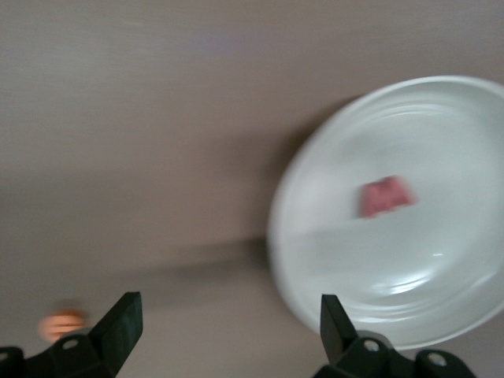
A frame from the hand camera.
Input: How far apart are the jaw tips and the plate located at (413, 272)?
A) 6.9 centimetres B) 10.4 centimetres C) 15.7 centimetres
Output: C)
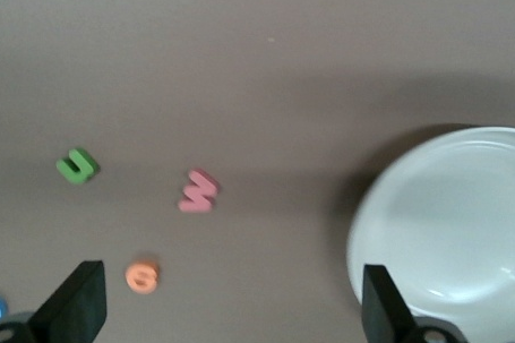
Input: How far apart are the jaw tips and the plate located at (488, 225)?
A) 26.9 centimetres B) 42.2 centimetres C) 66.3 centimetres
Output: A)
